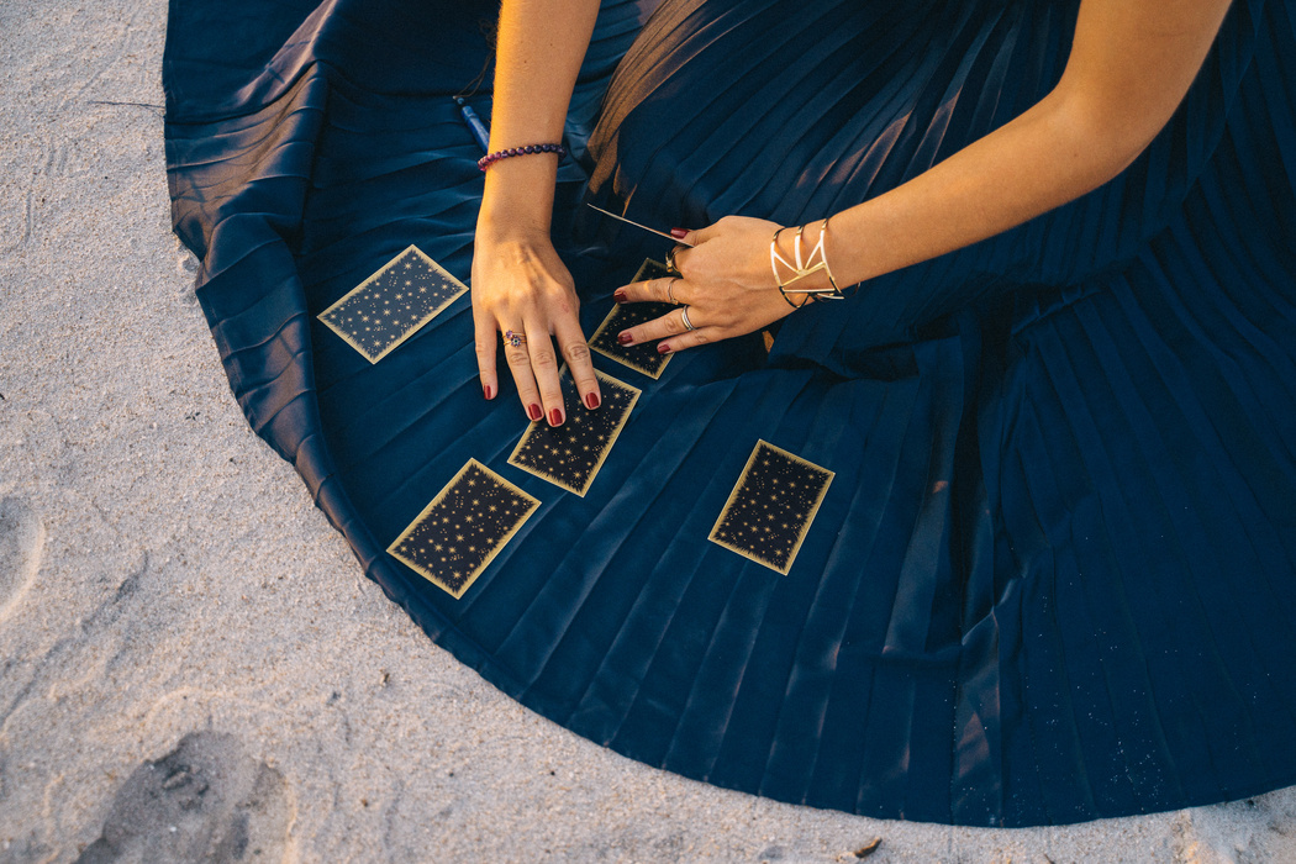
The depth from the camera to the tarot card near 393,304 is 76.0 centimetres.
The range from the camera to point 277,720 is 66.2 centimetres.
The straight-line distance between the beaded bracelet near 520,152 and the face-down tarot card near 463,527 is 31.0 centimetres.
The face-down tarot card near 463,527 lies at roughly 69.2 centimetres from the camera.
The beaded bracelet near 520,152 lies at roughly 73.2 centimetres from the camera.
